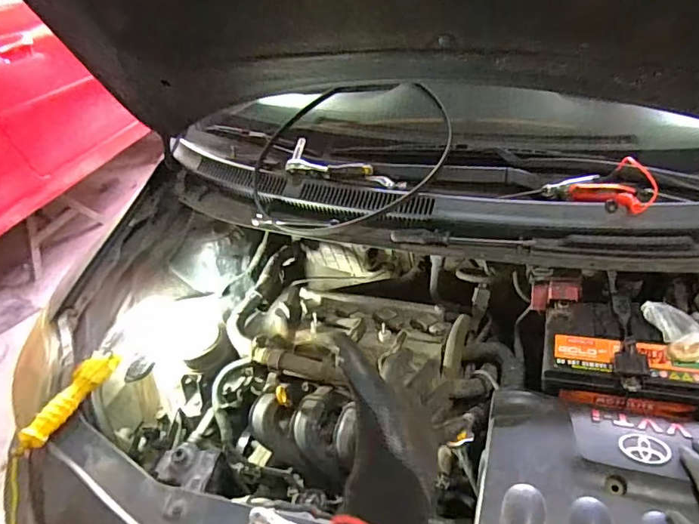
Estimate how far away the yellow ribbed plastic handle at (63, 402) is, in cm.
80.4
